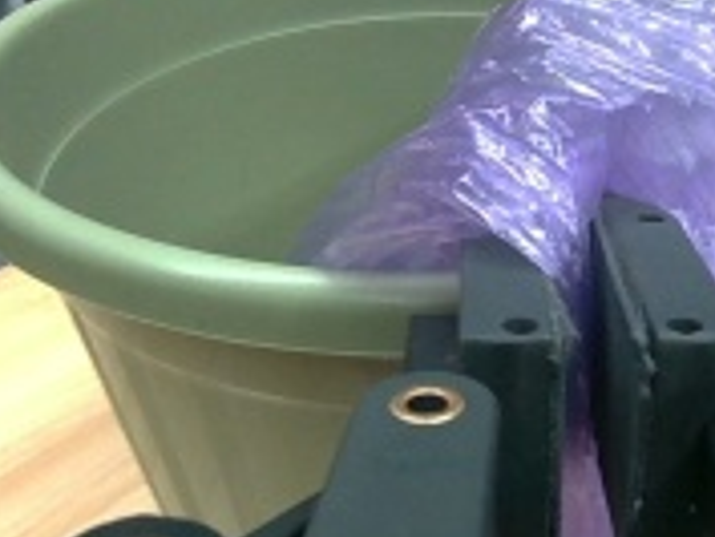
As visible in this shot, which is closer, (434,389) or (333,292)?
(434,389)

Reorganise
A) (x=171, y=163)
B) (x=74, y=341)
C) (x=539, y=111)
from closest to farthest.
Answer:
(x=539, y=111) < (x=171, y=163) < (x=74, y=341)

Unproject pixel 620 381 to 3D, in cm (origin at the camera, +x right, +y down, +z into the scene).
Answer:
(2.6, 1.1, 8.4)

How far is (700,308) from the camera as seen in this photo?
8.2 cm

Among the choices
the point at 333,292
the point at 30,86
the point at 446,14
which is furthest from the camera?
the point at 446,14

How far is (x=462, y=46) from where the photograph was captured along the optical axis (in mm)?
306

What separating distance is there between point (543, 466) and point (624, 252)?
0.088 feet

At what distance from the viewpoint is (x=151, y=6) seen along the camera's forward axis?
0.263m

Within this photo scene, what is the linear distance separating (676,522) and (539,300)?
0.026 metres

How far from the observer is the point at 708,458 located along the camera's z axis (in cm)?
7.6

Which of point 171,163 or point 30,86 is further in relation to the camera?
point 171,163

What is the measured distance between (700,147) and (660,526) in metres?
0.073

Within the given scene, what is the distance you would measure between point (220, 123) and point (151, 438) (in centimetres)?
13.2

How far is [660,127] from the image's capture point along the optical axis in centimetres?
13.5

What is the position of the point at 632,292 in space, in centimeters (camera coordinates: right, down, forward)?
(2.8, 0.3, 8.7)

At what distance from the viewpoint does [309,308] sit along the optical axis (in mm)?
119

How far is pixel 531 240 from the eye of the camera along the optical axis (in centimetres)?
10.4

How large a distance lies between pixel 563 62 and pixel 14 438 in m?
0.319

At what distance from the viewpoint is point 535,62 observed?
0.149 meters

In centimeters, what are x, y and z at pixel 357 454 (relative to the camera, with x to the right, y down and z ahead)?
(0.0, 1.4, 6.7)

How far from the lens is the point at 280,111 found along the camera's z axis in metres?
0.300

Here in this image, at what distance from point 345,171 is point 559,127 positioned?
0.619 ft

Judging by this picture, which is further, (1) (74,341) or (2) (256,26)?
(1) (74,341)
